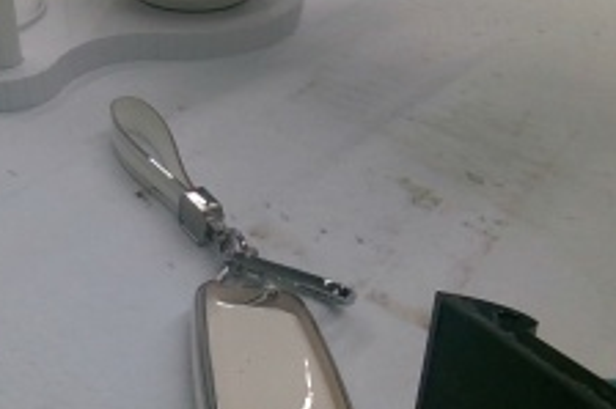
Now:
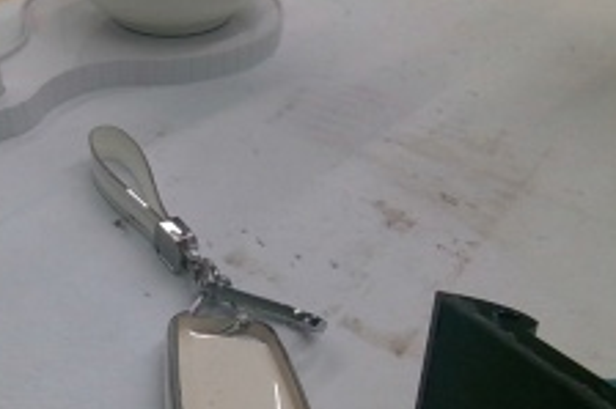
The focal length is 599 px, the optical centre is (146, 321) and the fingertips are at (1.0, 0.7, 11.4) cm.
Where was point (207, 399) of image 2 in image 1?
[236, 368]
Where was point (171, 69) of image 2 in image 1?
[192, 44]
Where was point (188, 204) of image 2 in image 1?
[211, 177]
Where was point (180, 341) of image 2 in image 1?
[207, 310]
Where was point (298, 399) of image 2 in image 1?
[328, 369]
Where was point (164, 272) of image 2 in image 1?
[188, 243]
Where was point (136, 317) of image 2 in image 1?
[160, 286]
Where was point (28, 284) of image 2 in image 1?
[50, 252]
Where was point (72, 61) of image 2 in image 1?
[92, 33]
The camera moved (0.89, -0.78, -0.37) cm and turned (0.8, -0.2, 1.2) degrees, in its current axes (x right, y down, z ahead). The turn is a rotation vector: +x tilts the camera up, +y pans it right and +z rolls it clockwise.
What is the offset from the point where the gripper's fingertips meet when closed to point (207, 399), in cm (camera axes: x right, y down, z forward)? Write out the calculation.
Same point in image 1: (236, 368)
Lens distortion: small
With the camera's turn undone = (236, 368) rotated by (-0.8, 0.2, -1.2) degrees = (239, 375)
Disparity in x = 239 − 207 = 32 px
Pixels from centre = 239 − 146 = 93 px
Depth = (focal length × move right − pixels from centre × move ahead) ÷ disparity = (599 × 0.89 − 93 × (-0.37)) ÷ 32 = (533.11 − (-34.41)) ÷ 32 = 567.52 ÷ 32 = 17.7 cm
Right of the camera = (x − centre x) × depth ÷ focal length = (207 − 146) × 17.7 ÷ 599 = 1.8 cm
Down from the camera = (y − centre y) × depth ÷ focal length = (399 − 321) × 17.7 ÷ 599 = 2.3 cm
Offset = (right, down, depth) − fingertips = (1.8, 2.3, 17.7) − (1.0, 0.7, 11.4) = (0.8, 1.6, 6.3) cm
Would closing now pinch that exact spot? no
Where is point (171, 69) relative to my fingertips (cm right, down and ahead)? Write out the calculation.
Same point in image 1: (192, 44)
Lens distortion: small
With the camera's turn undone = (192, 44) rotated by (-0.8, 0.2, -1.2) degrees = (188, 53)
Disparity in x = 188 − 171 = 17 px
Pixels from centre = 188 − 146 = 42 px
Depth = (focal length × move right − pixels from centre × move ahead) ÷ disparity = (599 × 0.89 − 42 × (-0.37)) ÷ 17 = (533.11 − (-15.54)) ÷ 17 = 548.65 ÷ 17 = 32.3 cm
Right of the camera = (x − centre x) × depth ÷ focal length = (171 − 146) × 32.3 ÷ 599 = 1.3 cm
Down from the camera = (y − centre y) × depth ÷ focal length = (69 − 321) × 32.3 ÷ 599 = -13.6 cm
Offset = (right, down, depth) − fingertips = (1.3, -13.6, 32.3) − (1.0, 0.7, 11.4) = (0.3, -14.3, 20.9) cm
Would closing now pinch that exact spot? no
